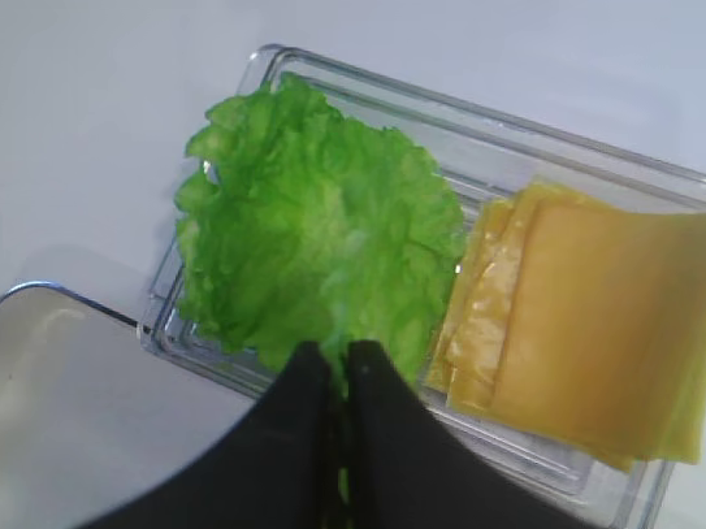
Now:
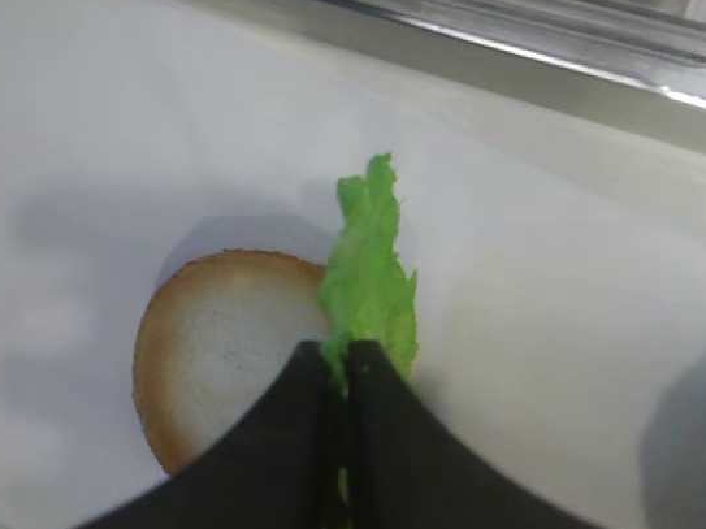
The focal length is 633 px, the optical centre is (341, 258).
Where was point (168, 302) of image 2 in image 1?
out of view
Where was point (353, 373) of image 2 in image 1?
on the gripper
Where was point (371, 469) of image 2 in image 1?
on the gripper
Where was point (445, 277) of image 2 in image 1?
out of view
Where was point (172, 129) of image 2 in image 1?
hidden
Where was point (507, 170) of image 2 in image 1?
out of view
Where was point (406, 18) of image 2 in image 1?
hidden
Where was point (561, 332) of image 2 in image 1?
out of view
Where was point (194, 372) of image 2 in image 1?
out of view
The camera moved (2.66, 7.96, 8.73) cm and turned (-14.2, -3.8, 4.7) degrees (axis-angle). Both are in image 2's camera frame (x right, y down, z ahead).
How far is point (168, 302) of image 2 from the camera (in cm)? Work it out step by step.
In image 1: out of view, so can't triangulate
Estimated depth ≈ 22.4 cm
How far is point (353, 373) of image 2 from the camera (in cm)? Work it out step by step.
In image 1: it moves with the camera, so can't triangulate
Estimated depth ≈ 10.4 cm
